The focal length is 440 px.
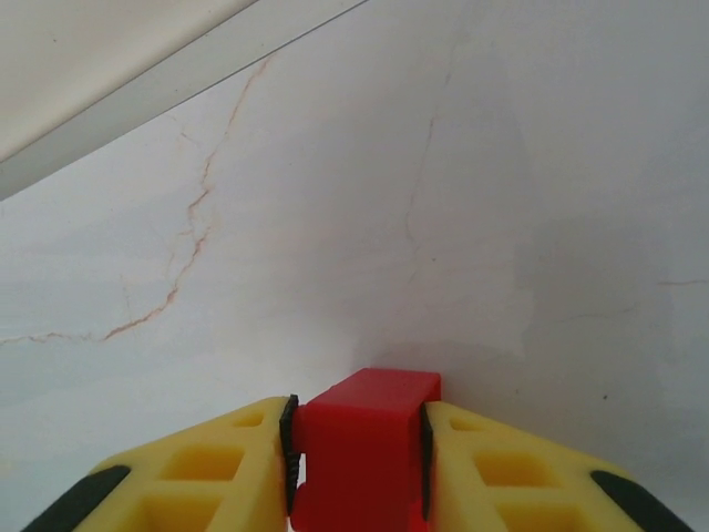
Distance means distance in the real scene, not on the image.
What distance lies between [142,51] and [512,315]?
0.153 meters

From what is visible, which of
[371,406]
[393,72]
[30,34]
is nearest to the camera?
[371,406]

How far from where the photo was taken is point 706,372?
0.267 feet

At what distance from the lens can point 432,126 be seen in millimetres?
105

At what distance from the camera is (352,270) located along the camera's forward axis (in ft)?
0.374

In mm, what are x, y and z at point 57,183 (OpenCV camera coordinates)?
(-119, -33, 173)

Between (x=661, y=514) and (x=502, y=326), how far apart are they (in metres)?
0.048

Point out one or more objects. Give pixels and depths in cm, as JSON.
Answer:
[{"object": "red brick", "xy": [366, 471], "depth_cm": 7.9}]

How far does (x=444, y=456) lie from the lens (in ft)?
0.223

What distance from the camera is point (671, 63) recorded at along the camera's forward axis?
84mm

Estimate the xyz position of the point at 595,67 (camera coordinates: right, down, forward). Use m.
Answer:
(0.051, -0.042, 0.090)

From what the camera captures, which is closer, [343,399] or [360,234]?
[343,399]

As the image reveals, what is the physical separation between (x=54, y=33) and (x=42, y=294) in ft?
0.324

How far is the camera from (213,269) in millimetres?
135

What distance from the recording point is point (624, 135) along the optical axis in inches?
3.45

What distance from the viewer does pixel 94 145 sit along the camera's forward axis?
0.172 m

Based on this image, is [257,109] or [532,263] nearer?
[532,263]

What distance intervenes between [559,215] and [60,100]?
0.627 ft
